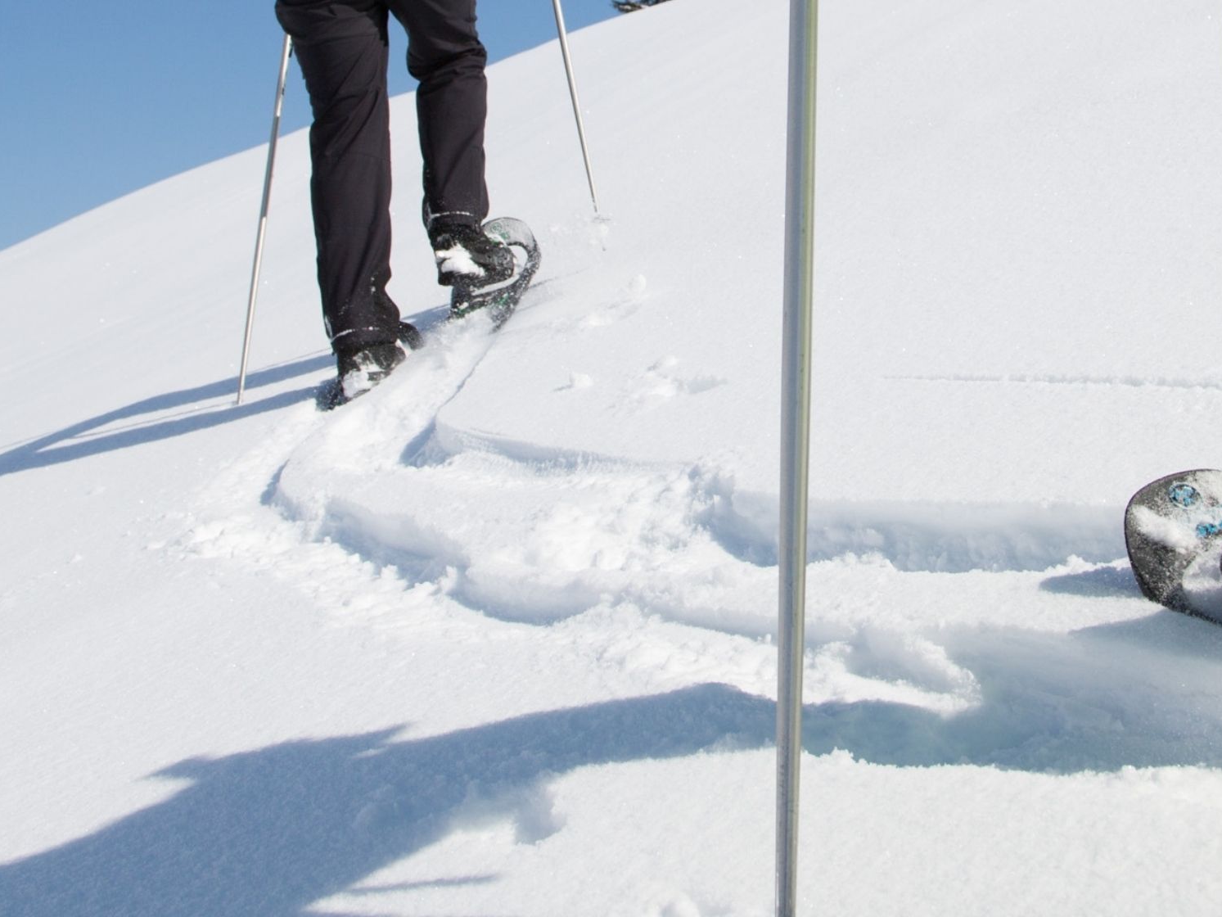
### Say the depth of the trekking pole seen at (x=262, y=214).
about 365 centimetres

### The point at (x=471, y=250) is how far from the camera?
about 325 centimetres

### For my depth test, please say which of the point at (x=347, y=115) and the point at (x=864, y=655) is the farther object.
the point at (x=347, y=115)

### Measure the point at (x=347, y=115) to the trekking pole seen at (x=262, y=214), straight line.
about 77 centimetres

### What's the as-the-crow-flies distance from the point at (x=471, y=250) to the point at (x=864, y=655)?
about 195 centimetres

